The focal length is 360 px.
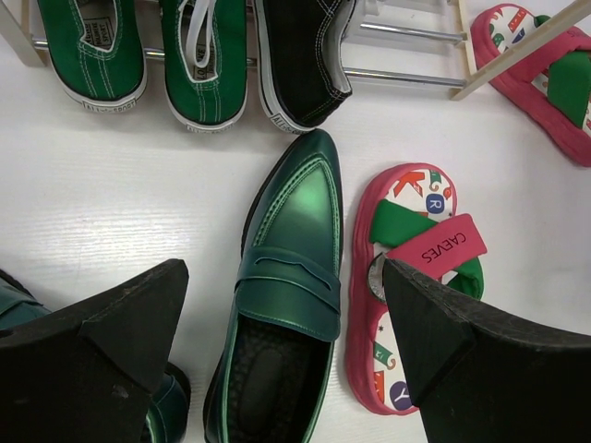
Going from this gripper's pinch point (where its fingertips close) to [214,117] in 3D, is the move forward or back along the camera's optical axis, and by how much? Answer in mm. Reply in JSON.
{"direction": "forward", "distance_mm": 141}

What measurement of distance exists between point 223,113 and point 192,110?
0.024m

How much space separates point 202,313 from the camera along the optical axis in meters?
0.332

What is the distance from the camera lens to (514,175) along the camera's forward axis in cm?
45.9

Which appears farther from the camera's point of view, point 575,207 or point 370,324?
point 575,207

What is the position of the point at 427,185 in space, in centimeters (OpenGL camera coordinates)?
(13.5, 4.3, -37.9)

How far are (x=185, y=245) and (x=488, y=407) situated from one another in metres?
0.300

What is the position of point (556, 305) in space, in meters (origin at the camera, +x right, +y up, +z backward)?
(0.324, -0.099, -0.448)

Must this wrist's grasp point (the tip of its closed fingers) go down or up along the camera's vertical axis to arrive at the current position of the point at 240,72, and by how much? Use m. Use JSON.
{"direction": "up", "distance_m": 0.143}

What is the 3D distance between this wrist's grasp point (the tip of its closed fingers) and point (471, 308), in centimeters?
7.7

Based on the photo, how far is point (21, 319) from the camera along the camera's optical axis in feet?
0.733

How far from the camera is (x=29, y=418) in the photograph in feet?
0.218

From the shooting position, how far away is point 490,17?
0.439 metres

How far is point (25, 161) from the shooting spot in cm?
30.7

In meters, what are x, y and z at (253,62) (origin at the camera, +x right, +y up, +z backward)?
(-0.043, 0.158, -0.345)

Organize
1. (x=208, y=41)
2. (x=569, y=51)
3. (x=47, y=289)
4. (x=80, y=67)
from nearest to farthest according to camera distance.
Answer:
(x=80, y=67) → (x=208, y=41) → (x=47, y=289) → (x=569, y=51)

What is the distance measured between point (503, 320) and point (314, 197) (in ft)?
0.808

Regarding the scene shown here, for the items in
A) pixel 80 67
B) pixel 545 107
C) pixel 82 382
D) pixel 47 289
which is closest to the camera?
pixel 82 382

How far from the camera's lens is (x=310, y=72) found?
0.953ft

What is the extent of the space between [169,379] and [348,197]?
24.2 cm

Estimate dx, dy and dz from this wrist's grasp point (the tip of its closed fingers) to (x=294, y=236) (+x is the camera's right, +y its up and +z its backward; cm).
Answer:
(0.3, 0.8, -15.3)

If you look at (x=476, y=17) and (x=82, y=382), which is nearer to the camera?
(x=82, y=382)

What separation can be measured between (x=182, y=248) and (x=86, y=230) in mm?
83

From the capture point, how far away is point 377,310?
0.330 metres

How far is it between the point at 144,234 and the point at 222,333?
4.52 inches

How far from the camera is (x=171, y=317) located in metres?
0.134

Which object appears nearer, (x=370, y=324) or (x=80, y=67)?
(x=80, y=67)
